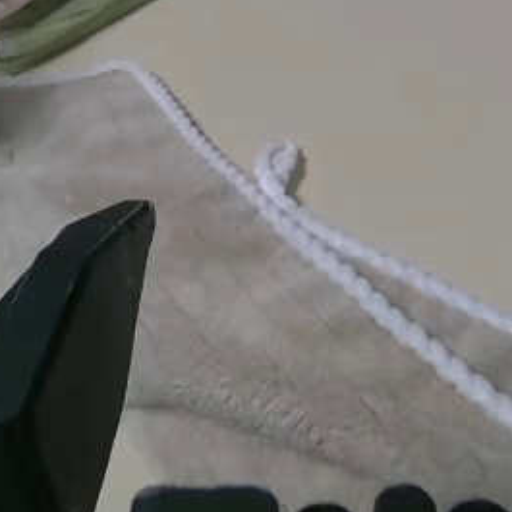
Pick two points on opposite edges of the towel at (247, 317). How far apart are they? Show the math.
Physical size ≈ 11.7 cm
Endpoints: (143, 460), (319, 220)
Apparent size = √((319 - 143)² + (460 - 220)²) = 298 px
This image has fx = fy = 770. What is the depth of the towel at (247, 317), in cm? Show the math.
Distance from the camera = focal length · physical size / apparent size = 770 · 11.7 / 298 = 30.2 cm
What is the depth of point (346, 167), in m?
0.34
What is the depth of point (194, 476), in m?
0.25
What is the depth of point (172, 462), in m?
0.26
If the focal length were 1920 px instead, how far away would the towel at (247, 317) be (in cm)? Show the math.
Distance from the camera = focal length · physical size / apparent size = 1920 · 11.7 / 298 = 75.4 cm
